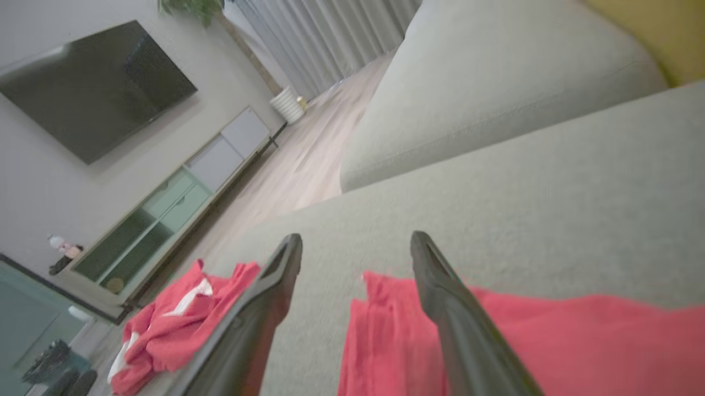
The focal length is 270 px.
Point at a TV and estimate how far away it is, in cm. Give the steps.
Location: (88, 88)
Edges: (66, 43), (130, 137)
Size in pixels = sqrt((130 - 66)^2 + (137 - 43)^2) = 114 px
Physical size ≈ 78.2 cm
Depth = focal length * physical size / size in pixels = 270 * 78.2 / 114 = 185.2 cm
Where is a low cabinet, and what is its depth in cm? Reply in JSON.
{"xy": [182, 204], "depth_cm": 205.2}
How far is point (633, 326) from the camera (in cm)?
9.9
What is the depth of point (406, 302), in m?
0.157
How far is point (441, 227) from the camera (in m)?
0.249
